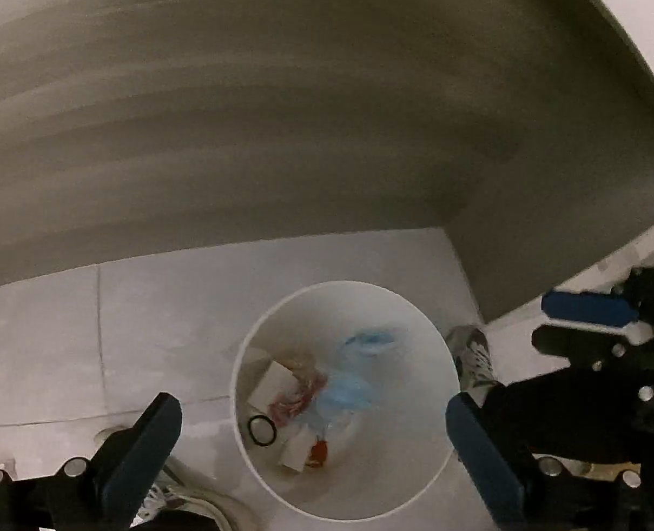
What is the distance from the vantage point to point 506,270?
64.7 cm

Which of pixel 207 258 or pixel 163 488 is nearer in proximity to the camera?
pixel 163 488

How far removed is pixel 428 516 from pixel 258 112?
0.736 metres

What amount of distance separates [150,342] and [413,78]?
0.577 m

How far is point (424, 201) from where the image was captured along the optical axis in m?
0.678

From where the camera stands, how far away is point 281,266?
64.1cm

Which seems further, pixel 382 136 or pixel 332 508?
pixel 382 136

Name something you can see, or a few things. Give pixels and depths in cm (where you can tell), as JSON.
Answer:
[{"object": "white round bin", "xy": [407, 359], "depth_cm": 40.7}, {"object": "black ring", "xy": [263, 430]}, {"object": "blue plastic bag", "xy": [347, 391], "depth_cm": 52.7}, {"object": "red scrap", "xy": [320, 453], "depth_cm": 48.1}, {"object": "grey wall", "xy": [266, 137], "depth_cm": 42.6}]

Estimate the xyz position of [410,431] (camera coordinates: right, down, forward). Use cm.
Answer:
(10.9, 20.8, 37.8)

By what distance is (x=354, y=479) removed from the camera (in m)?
0.379

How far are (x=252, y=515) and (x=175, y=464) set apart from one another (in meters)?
0.152

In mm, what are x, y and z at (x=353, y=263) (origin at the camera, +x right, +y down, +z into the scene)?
(55, -5, 689)

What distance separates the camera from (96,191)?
393mm

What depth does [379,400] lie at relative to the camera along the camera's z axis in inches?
18.76

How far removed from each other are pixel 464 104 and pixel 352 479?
56.8 centimetres

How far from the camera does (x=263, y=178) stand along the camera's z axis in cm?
50.0

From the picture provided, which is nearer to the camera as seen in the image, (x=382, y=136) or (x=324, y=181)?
(x=382, y=136)

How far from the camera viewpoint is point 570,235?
48.6cm
